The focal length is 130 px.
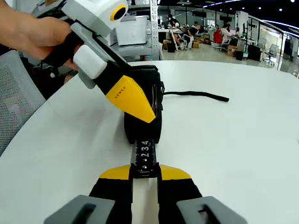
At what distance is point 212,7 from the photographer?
13.131 feet

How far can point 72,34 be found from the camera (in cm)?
11.8

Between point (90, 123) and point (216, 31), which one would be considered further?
point (216, 31)

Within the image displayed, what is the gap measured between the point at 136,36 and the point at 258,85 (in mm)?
993

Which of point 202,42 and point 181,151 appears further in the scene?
point 202,42

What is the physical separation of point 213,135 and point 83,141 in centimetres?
19.0

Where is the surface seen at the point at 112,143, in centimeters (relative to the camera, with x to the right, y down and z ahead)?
(-5.0, 4.3, 17.5)

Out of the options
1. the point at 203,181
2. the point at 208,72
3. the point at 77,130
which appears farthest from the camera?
the point at 208,72

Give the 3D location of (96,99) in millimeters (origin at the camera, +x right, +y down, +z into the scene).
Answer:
(-114, -26, 272)

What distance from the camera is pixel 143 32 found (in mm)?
973

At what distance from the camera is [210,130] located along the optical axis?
18.5 cm

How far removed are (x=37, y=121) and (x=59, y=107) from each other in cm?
6.5

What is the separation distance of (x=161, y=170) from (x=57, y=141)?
0.174m

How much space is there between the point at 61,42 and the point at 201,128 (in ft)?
0.744

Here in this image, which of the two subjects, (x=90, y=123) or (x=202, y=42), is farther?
(x=202, y=42)

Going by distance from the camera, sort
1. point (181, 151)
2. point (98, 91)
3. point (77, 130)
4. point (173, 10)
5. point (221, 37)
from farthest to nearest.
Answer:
point (173, 10) > point (221, 37) > point (98, 91) > point (77, 130) > point (181, 151)

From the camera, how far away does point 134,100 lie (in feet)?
0.438

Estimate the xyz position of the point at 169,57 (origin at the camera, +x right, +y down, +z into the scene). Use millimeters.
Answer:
(511, -1361, 3164)

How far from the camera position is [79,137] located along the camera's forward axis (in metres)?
0.182

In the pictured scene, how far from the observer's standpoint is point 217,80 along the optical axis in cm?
32.4

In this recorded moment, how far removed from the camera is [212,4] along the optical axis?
12.838ft

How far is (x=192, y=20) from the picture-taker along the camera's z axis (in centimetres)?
449.3

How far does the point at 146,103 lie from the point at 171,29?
4187 mm
